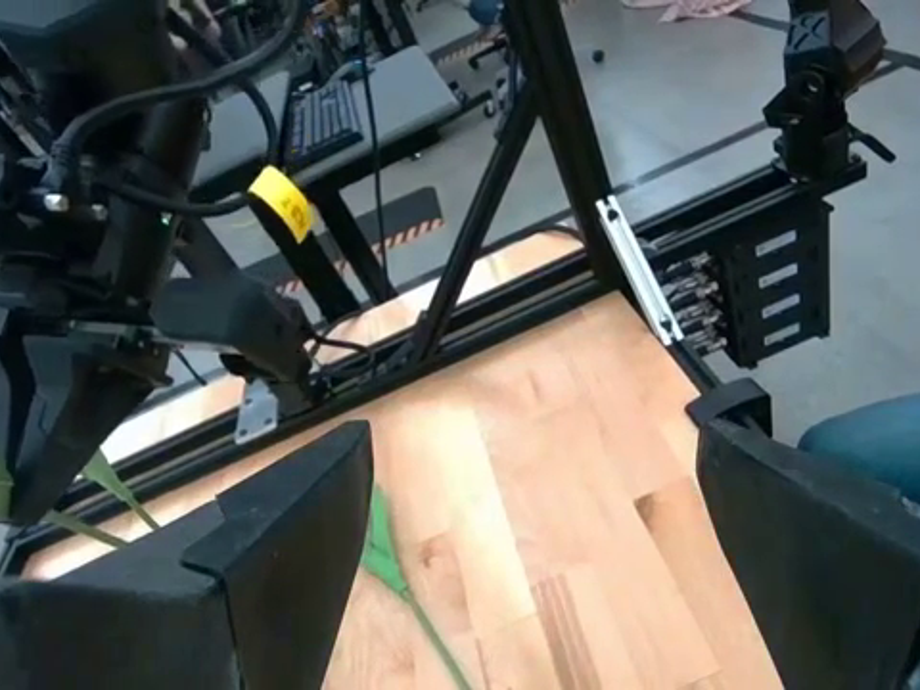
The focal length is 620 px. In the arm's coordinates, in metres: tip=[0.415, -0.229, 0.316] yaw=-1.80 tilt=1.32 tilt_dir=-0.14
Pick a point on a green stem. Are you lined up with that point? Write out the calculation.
Green stem: at (422, 616)
Going straight down, the gripper lands: below the image
Gap right in the image ≈ -0.167 m
Gap up in the image ≈ 0.181 m
Image right, in the arm's axes = (cos(yaw), sin(yaw)) = (cos(-1.80), sin(-1.80)) = (-0.227, -0.974)
Image up, in the arm's axes = (-sin(yaw), cos(yaw)) = (0.974, -0.227)
Move = gap right * image right + gap up * image up = -0.167 * (-0.227, -0.974) + 0.181 * (0.974, -0.227) = (0.214, 0.122) m
New position = tip + move = (0.415, -0.229) + (0.214, 0.122) = (0.629, -0.107) m
Length of the move = sqrt(0.214^2 + 0.122^2) = 0.246 m
Lined up (within 0.02 m)? 0.246 >= 0.02, so no
